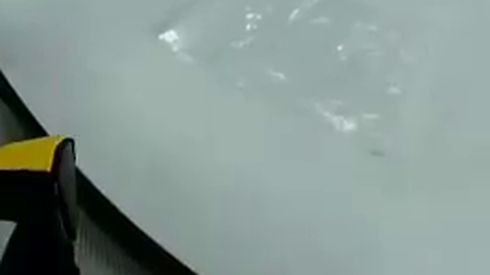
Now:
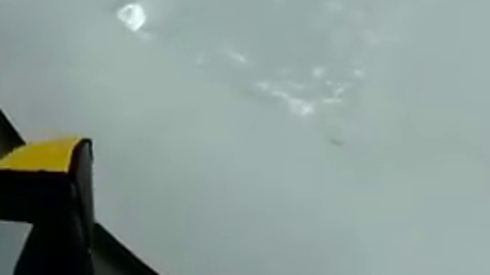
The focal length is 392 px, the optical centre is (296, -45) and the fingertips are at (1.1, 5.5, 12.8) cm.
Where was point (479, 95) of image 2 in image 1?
out of view
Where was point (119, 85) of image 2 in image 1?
[157, 105]
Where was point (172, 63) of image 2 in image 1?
[208, 84]
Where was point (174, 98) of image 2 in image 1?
[212, 116]
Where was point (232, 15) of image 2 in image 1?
[266, 38]
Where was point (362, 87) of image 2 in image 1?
[396, 102]
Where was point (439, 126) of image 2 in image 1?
[465, 137]
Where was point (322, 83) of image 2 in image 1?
[355, 100]
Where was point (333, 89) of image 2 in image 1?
[366, 105]
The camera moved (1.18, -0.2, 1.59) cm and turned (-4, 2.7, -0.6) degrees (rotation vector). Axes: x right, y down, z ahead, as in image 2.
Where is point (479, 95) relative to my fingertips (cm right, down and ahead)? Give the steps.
In image 1: out of view, so can't triangulate
Depth by eye ≈ 27.0 cm
Right of the camera ≈ 14.4 cm
Down from the camera ≈ 11.0 cm
From the fingertips = (right, down, depth) − fingertips = (14.4, 11.0, 27.0) − (1.1, 5.5, 12.8) = (13.3, 5.5, 14.2) cm
Between the fingers? no
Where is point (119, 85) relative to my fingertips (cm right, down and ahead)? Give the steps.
In image 1: (157, 105)
Lens distortion: too large to triangulate
Depth by eye ≈ 26.6 cm
Right of the camera ≈ -13.5 cm
Down from the camera ≈ 10.0 cm
From the fingertips = (right, down, depth) − fingertips = (-13.5, 10.0, 26.6) − (1.1, 5.5, 12.8) = (-14.6, 4.5, 13.8) cm
Between the fingers? no
